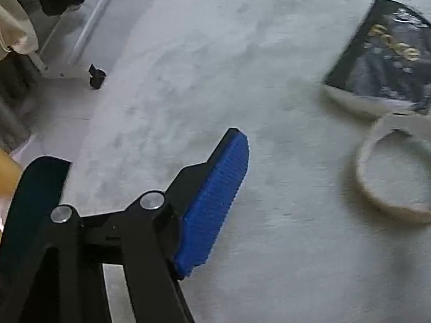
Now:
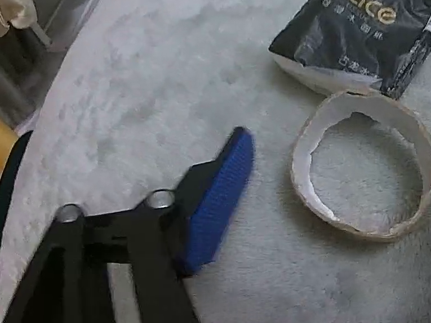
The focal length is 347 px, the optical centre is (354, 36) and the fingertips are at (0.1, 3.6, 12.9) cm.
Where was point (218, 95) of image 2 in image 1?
[278, 121]
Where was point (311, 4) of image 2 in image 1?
[353, 47]
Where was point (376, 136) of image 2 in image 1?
[411, 146]
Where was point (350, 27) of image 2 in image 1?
[386, 64]
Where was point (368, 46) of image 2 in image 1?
[402, 78]
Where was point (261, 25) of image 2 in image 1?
[306, 61]
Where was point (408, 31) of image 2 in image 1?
[429, 66]
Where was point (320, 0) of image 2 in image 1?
[360, 43]
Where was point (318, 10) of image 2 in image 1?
[360, 52]
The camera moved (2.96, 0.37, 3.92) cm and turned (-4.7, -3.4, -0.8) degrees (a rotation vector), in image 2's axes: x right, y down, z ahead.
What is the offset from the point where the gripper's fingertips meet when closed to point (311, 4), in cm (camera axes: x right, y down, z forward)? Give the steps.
Match in image 1: (353, 47)
Lens distortion: small
Without the rotation = (353, 47) rotated by (4.7, 3.4, 0.8) degrees = (374, 19)
Shift in x = 374 − 311 = 63 px
Pixels from centre = 374 − 354 = 20 px
Depth = (focal length × move right − pixels from centre × move ahead) / shift = (347 × 2.96 − 20 × 3.92) / 63 = (1027.12 − 78.4) / 63 = 948.72 / 63 = 15.1 cm
Right of the camera = (x − centre x) × depth / focal length = (311 − 354) × 15.1 / 347 = -1.9 cm
Down from the camera = (y − centre y) × depth / focal length = (4 − 36) × 15.1 / 347 = -1.4 cm
Offset = (right, down, depth) − fingertips = (-1.9, -1.4, 15.1) − (0.1, 3.6, 12.9) = (-2.0, -5.0, 2.2) cm
Between the fingers? no
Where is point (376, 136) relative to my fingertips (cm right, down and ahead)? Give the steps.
Match in image 1: (411, 146)
Lens distortion: small
Without the rotation = (411, 146) rotated by (4.7, 3.4, 0.8) degrees = (430, 117)
Shift in x = 430 − 376 = 54 px
Pixels from centre = 430 − 354 = 76 px
Depth = (focal length × move right − pixels from centre × move ahead) / shift = (347 × 2.96 − 76 × 3.92) / 54 = (1027.12 − 297.92) / 54 = 729.2 / 54 = 13.5 cm
Right of the camera = (x − centre x) × depth / focal length = (376 − 354) × 13.5 / 347 = 0.9 cm
Down from the camera = (y − centre y) × depth / focal length = (136 − 36) × 13.5 / 347 = 3.9 cm
Offset = (right, down, depth) − fingertips = (0.9, 3.9, 13.5) − (0.1, 3.6, 12.9) = (0.8, 0.3, 0.6) cm
Between the fingers? maybe
